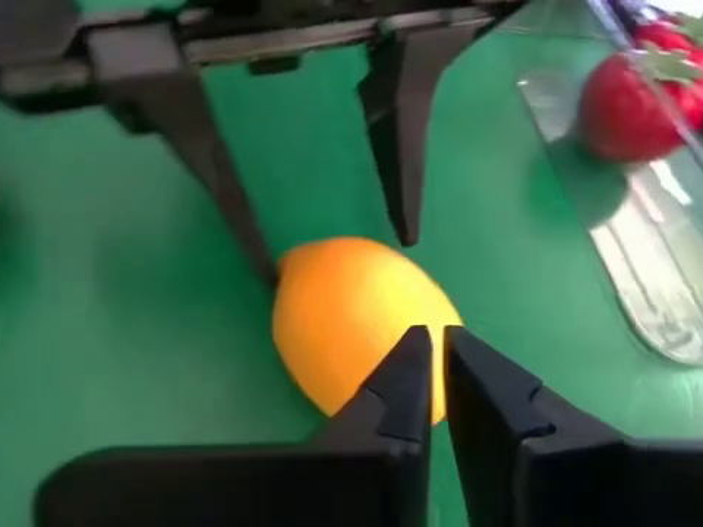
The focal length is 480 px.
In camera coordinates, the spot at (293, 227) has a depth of 23 cm.
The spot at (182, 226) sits 22 cm from the camera.
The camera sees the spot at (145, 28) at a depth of 14 cm.
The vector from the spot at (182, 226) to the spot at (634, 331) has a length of 22 cm.
